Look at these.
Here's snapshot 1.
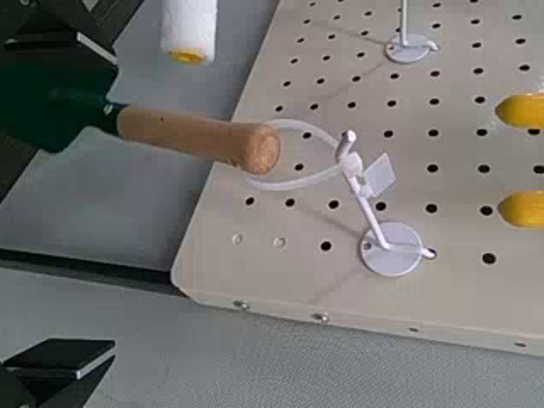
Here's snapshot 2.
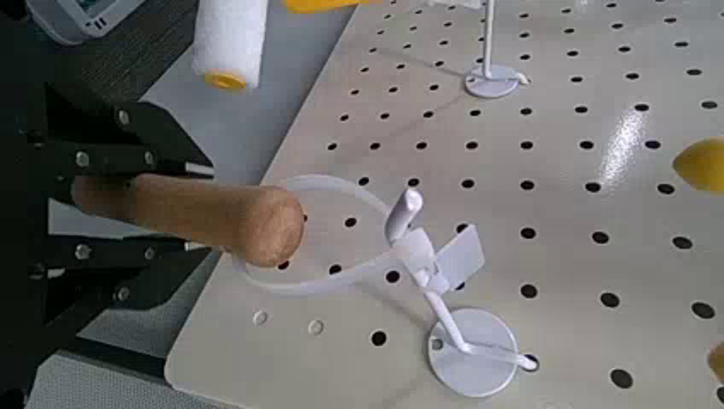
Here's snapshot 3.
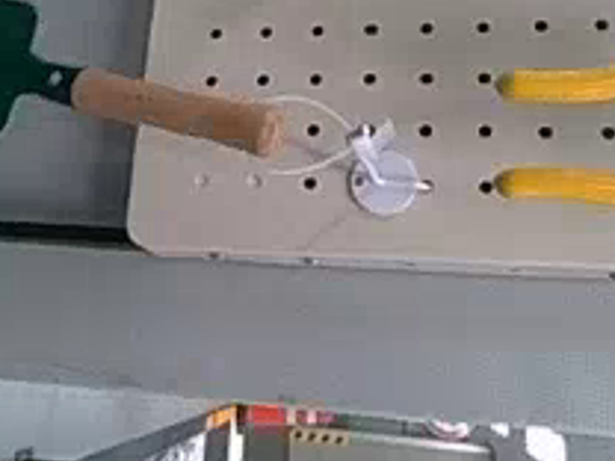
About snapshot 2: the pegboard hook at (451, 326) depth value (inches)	4.7
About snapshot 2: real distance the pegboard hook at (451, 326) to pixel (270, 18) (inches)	19.1
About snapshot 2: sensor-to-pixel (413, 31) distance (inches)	12.1
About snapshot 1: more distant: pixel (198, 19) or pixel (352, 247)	pixel (198, 19)
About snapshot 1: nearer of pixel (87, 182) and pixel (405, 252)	pixel (405, 252)
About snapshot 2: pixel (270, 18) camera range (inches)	18.9
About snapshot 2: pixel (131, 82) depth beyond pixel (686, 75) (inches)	8.8
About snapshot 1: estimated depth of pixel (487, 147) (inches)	8.5
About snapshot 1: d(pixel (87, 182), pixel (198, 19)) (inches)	7.5
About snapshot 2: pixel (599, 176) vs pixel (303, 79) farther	pixel (303, 79)
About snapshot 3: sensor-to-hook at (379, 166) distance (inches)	12.9
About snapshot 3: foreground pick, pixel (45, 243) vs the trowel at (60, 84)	trowel at (60, 84)
